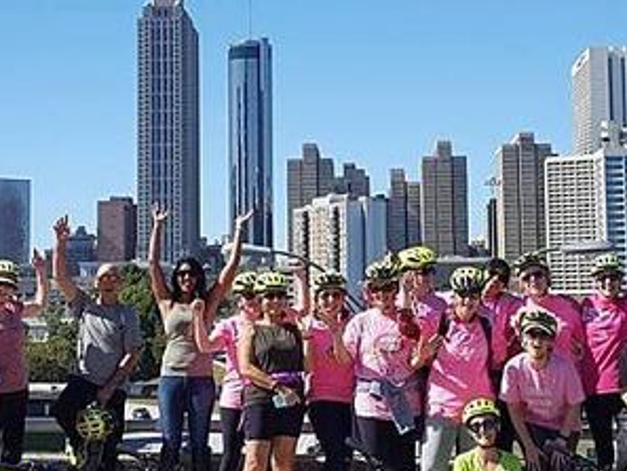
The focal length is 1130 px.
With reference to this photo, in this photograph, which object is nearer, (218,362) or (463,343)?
(463,343)

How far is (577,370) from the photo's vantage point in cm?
788

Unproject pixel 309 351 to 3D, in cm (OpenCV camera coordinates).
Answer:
(-3, 86, 831)

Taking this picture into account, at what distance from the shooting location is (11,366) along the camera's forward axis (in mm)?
8499

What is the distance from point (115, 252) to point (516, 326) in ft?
17.7

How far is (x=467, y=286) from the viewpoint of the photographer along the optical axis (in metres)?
7.67

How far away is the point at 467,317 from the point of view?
7691 mm

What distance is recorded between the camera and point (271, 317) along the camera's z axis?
8.07 meters

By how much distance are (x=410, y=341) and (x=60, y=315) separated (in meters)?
68.0

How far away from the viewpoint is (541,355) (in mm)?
7466

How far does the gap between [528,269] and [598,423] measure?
4.03ft

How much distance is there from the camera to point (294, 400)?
795cm

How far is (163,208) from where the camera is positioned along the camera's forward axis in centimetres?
943

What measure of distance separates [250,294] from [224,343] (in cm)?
43

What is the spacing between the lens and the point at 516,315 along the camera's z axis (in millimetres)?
8124

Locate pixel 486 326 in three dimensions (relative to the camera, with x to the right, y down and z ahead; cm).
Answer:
(121, 63, 786)

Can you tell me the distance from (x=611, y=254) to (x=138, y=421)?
410 centimetres

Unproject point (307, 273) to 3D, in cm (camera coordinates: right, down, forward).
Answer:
(-5, 33, 968)

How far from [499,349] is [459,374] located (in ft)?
2.07

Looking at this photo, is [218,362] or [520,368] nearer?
[520,368]
